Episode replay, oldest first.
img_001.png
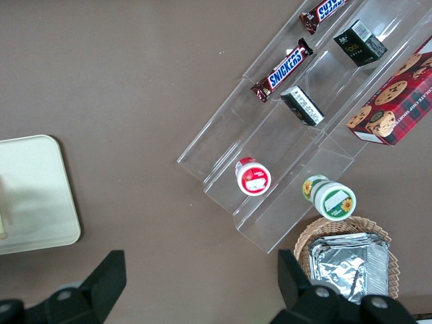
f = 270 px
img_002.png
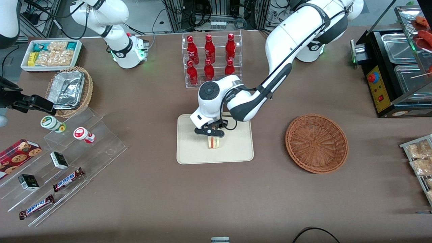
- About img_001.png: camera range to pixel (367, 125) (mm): 389
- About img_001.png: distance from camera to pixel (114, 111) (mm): 572
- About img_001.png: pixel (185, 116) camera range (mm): 580
